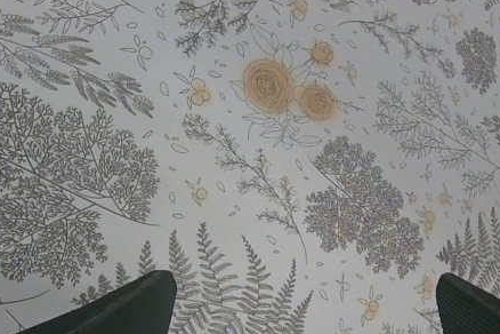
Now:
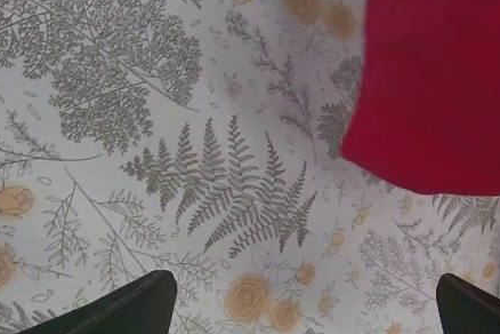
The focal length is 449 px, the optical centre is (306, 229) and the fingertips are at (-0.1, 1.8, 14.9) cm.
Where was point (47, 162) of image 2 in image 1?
out of view
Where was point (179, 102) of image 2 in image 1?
[136, 219]
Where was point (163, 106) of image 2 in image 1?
[118, 227]
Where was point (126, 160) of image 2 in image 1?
[79, 292]
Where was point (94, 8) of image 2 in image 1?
[32, 138]
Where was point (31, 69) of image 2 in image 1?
out of view
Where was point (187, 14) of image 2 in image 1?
[138, 126]
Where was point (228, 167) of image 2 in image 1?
[201, 281]
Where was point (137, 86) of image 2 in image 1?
[86, 210]
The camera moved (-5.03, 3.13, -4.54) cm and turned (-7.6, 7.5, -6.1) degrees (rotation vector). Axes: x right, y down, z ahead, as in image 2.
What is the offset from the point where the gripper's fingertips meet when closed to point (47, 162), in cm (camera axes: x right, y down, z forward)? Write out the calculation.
Same point in image 1: out of view, so can't triangulate
Estimated depth ≈ 25.9 cm
Right of the camera ≈ -15.1 cm
Down from the camera ≈ -3.9 cm
From the fingertips = (right, down, depth) − fingertips = (-15.1, -3.9, 25.9) − (-0.1, 1.8, 14.9) = (-15.0, -5.7, 11.0) cm
Would the fingertips close on that exact spot? no
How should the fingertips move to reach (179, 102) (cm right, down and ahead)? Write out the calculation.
Same point in image 1: (136, 219)
Lens distortion: small
With the camera's turn undone = (136, 219) rotated by (7.6, -7.5, 6.1) degrees = (67, 134)
Shift in x = 67 − 179 = -112 px
Pixels from centre = 67 − 306 = -239 px
Depth = (focal length × move right − pixels from centre × move ahead) / shift = (449 × (-5.03) − (-239) × (-4.54)) / (-112) = (-2258.47 − 1085.06) / (-112) = -3343.53 / (-112) = 29.9 cm
Right of the camera = (x − centre x) × depth / focal length = (179 − 306) × 29.9 / 449 = -8.5 cm
Down from the camera = (y − centre y) × depth / focal length = (102 − 229) × 29.9 / 449 = -8.5 cm
From the fingertips = (right, down, depth) − fingertips = (-8.5, -8.5, 29.9) − (-0.1, 1.8, 14.9) = (-8.4, -10.3, 15.0) cm
Would the fingertips close on that exact spot? no
